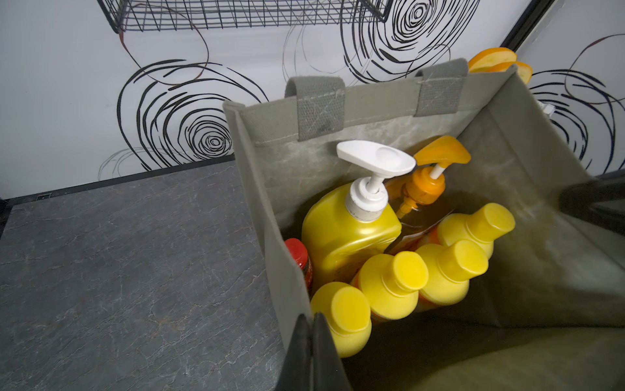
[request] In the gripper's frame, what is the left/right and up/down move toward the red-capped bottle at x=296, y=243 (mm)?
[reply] 14 millimeters left, 45 millimeters down
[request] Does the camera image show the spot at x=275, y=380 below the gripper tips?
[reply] yes
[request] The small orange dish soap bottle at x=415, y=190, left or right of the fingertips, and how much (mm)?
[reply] 114 millimeters right
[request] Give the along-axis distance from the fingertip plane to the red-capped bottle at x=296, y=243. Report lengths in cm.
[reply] 10.8 centimeters
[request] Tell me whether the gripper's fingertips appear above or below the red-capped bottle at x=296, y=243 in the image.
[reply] below
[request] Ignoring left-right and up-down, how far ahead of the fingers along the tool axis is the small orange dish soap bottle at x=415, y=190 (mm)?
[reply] 152 millimeters
